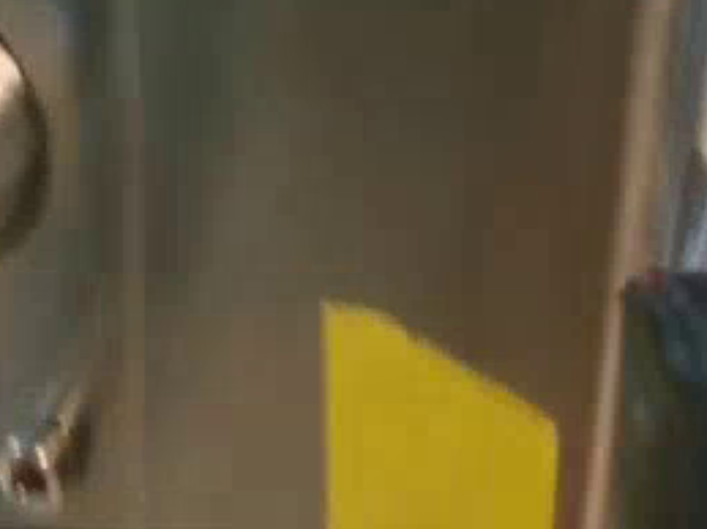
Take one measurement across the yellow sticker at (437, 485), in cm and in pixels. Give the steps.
Physical span ≈ 2.6 cm
Opposite edges: (326, 485), (558, 485)
Apparent span = 558 - 326 = 232 px
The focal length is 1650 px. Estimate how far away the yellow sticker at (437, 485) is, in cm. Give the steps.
Distance from the camera = focal length × physical span / apparent span = 1650 × 2.6 / 232 = 18.5 cm
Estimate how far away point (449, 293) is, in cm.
16.9
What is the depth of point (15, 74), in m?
0.18
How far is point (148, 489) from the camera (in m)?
0.20
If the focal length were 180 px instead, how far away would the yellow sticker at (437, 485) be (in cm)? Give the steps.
Distance from the camera = focal length × physical span / apparent span = 180 × 2.6 / 232 = 2.0 cm
